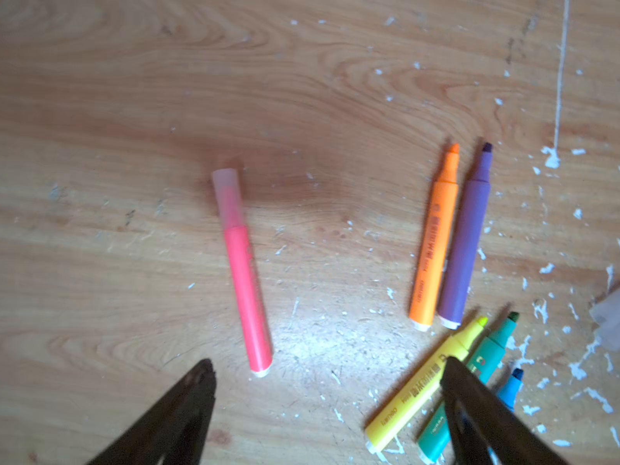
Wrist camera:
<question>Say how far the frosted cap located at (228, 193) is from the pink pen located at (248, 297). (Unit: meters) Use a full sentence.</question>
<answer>distance from the frosted cap located at (228, 193) to the pink pen located at (248, 297) is roughly 0.066 meters</answer>
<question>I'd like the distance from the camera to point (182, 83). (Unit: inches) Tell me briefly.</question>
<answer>Point (182, 83) appears at a camera distance of 6.8 inches.</answer>
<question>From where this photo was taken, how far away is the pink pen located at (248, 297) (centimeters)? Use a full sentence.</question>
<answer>From the viewpoint of this photo, the pink pen located at (248, 297) is 17.8 centimeters away.</answer>
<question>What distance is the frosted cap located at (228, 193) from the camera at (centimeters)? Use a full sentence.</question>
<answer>The distance between the lens and the frosted cap located at (228, 193) is 17.2 centimeters.</answer>
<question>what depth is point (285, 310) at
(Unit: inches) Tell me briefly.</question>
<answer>The camera sees point (285, 310) at a depth of 7.5 inches.</answer>
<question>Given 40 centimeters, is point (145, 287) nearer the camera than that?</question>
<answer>yep</answer>
